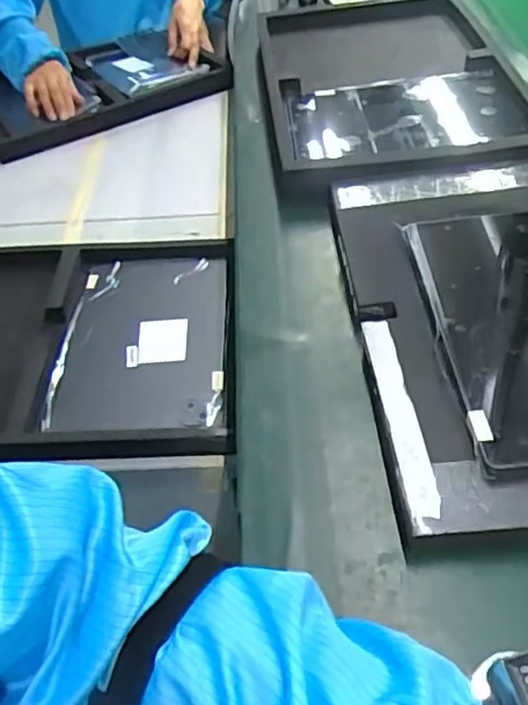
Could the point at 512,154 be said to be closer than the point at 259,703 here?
No

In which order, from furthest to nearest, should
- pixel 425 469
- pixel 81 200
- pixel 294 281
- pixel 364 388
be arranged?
pixel 81 200, pixel 294 281, pixel 364 388, pixel 425 469

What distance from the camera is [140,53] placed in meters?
1.138

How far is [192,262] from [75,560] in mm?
497

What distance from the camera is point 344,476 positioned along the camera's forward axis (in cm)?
46.5

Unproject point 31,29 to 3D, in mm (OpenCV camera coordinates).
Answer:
(-369, -513, 1023)

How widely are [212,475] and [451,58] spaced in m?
0.583

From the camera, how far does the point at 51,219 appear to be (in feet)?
2.865

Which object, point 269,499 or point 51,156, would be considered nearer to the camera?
point 269,499

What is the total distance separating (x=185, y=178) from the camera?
3.013ft

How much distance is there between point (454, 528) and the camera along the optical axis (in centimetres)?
41.2

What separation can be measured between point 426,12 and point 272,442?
0.722m

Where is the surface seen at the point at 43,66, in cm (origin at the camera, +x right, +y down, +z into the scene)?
(-33.5, -43.4, 98.2)

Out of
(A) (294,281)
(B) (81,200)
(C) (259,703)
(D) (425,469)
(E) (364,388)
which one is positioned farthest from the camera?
(B) (81,200)

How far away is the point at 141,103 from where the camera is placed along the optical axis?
1.033m

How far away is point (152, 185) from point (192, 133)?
0.133 metres

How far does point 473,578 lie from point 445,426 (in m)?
0.095

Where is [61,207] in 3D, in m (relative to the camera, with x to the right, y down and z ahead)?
(-0.274, -0.196, 0.886)

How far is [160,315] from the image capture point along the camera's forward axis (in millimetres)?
714

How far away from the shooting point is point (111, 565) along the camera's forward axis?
13.40 inches

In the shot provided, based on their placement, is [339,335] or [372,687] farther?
[339,335]

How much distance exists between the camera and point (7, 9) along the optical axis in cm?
102.6

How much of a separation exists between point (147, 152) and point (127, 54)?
30.2cm
